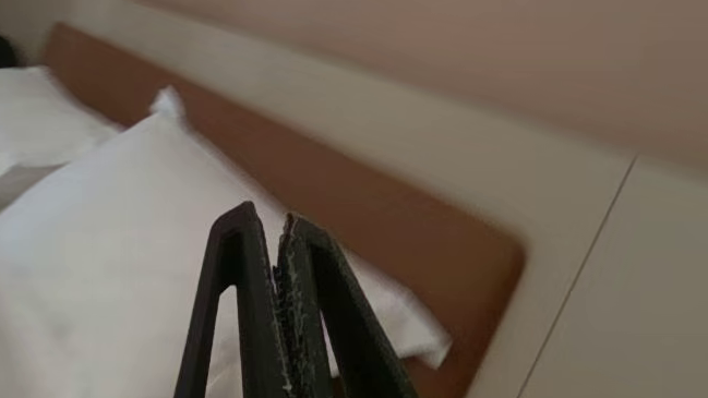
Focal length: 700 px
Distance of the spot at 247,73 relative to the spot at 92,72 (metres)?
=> 0.60
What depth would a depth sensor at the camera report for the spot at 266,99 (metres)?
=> 1.29
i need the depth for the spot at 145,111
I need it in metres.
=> 1.50
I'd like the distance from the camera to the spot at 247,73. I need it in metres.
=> 1.34
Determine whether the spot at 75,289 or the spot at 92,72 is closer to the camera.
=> spot at 75,289
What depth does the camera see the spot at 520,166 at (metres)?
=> 0.95
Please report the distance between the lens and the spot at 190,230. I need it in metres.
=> 0.91
